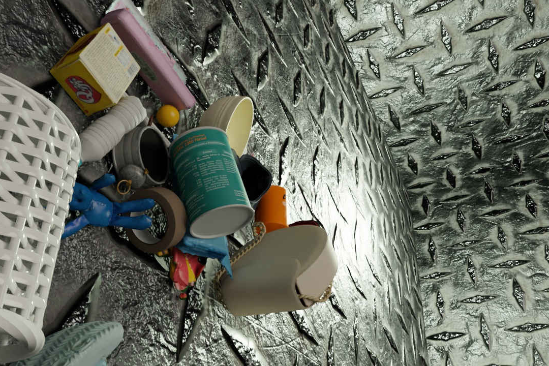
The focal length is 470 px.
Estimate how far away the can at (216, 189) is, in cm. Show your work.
Endpoints: (195, 128), (226, 236)
Actual size ≈ 17.5 cm
Size in the image = √((226 − 195)² + (236 − 128)²) = 112 px
Depth = focal length × actual size / size in the image = 470 × 17.5 / 112 = 73.4 cm
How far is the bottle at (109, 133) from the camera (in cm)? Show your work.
Endpoints: (81, 160), (142, 104)
Actual size ≈ 11.7 cm
Size in the image = √((142 − 81)² + (160 − 104)²) = 83 px
Depth = focal length × actual size / size in the image = 470 × 11.7 / 83 = 66.3 cm
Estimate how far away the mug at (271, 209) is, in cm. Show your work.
Endpoints: (271, 185), (271, 231)
Actual size ≈ 10.7 cm
Size in the image = 231 − 185 = 46 px
Depth = focal length × actual size / size in the image = 470 × 10.7 / 46 = 109.3 cm
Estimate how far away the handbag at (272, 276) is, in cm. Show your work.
Endpoints: (220, 275), (335, 275)
Actual size ≈ 21.6 cm
Size in the image = 335 − 220 = 115 px
Depth = focal length × actual size / size in the image = 470 × 21.6 / 115 = 88.3 cm
